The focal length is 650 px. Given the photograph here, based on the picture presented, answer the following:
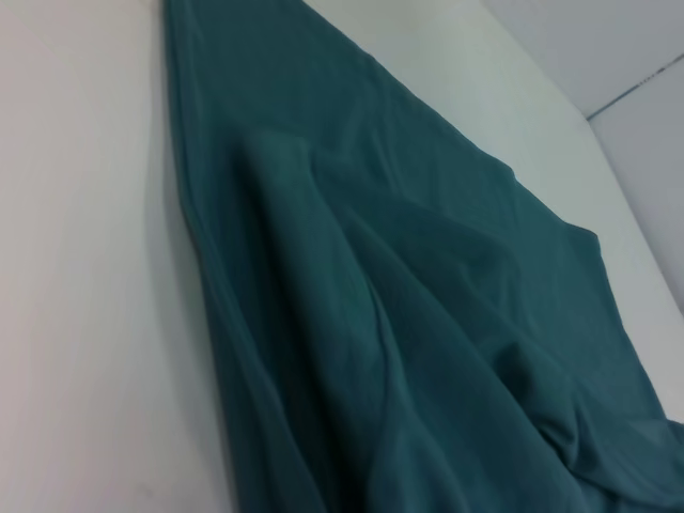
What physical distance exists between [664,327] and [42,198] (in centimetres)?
75.5

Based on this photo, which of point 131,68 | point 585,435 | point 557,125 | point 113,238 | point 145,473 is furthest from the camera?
point 557,125

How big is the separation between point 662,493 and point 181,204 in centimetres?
40.2

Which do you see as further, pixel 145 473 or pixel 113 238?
pixel 113 238

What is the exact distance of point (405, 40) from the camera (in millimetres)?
590

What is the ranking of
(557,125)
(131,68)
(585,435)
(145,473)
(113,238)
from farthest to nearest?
1. (557,125)
2. (585,435)
3. (131,68)
4. (113,238)
5. (145,473)

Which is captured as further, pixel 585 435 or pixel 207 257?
pixel 585 435

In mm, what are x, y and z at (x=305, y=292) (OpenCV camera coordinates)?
(-12, 13, 266)

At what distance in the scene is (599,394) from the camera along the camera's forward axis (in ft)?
1.617

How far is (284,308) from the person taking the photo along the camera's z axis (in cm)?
26.7

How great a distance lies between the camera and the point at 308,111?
0.375 meters

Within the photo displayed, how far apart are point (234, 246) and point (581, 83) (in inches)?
38.13

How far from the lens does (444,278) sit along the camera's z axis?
14.80 inches

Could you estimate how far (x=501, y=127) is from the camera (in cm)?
68.7

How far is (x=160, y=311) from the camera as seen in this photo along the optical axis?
0.733 ft

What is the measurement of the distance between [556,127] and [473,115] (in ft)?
1.058

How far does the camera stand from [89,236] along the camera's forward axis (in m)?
0.216

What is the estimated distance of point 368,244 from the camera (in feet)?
1.092

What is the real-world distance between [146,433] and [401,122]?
13.26 inches

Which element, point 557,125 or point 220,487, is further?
point 557,125

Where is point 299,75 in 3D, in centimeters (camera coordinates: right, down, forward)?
(-2.1, -11.1, 39.1)

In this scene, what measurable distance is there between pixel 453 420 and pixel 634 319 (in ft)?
1.535

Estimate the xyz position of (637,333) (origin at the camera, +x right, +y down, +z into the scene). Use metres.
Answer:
(0.310, 0.075, 0.674)
